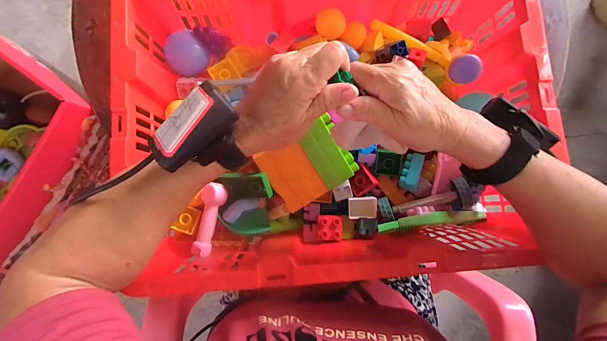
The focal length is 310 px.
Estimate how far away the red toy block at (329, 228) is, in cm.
41.3
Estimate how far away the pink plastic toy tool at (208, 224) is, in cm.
38.1
